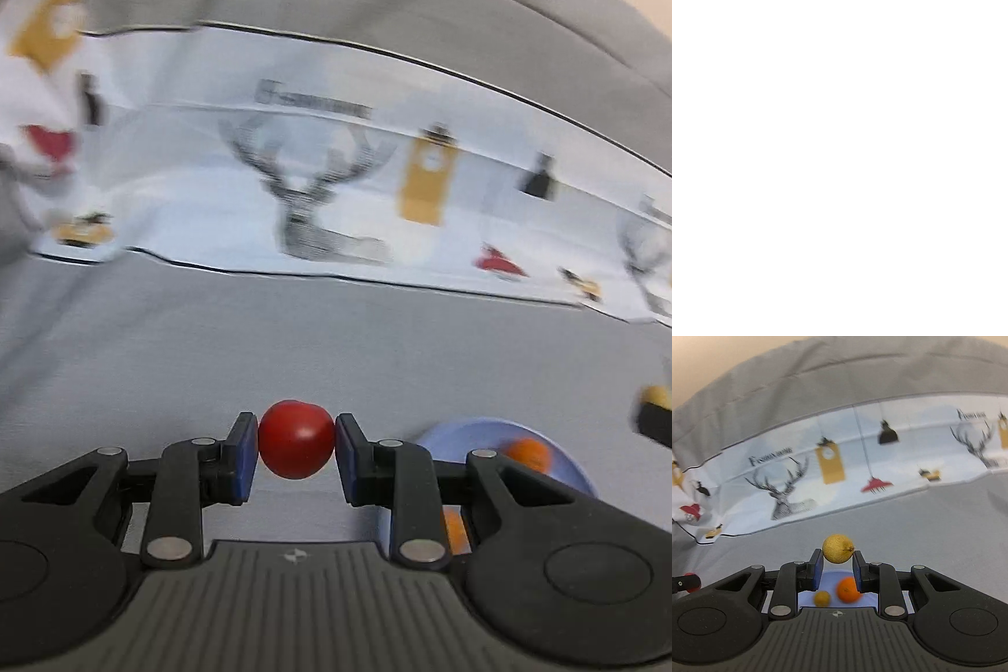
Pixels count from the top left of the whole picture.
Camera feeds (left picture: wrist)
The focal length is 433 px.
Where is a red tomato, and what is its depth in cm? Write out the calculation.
Location: (296, 439)
Opposite edges: (295, 480), (298, 401)
Span in the image = sqrt((298 - 295)^2 + (480 - 401)^2) = 79 px
Actual span ≈ 2.8 cm
Distance = focal length * actual span / span in the image = 433 * 2.8 / 79 = 15.3 cm
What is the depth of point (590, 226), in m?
0.55
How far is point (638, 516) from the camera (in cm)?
28.5
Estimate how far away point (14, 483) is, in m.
0.21
